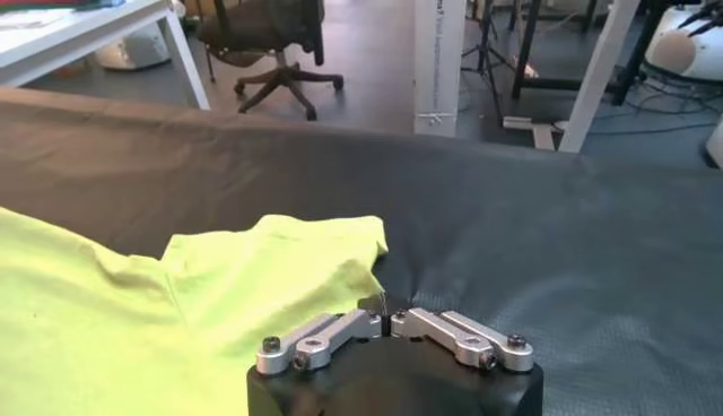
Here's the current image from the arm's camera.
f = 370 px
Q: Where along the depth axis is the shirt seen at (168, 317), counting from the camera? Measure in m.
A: Around 0.237 meters.
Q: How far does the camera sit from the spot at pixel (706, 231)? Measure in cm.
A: Somewhere near 26.3 centimeters.
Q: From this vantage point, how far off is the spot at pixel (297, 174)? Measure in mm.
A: It's 337 millimeters away.
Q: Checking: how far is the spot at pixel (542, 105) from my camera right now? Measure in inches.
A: Its depth is about 72.6 inches.
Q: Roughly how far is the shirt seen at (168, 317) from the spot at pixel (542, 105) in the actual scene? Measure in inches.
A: Around 78.7 inches, point to point.
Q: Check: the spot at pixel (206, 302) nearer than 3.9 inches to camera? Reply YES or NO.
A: NO
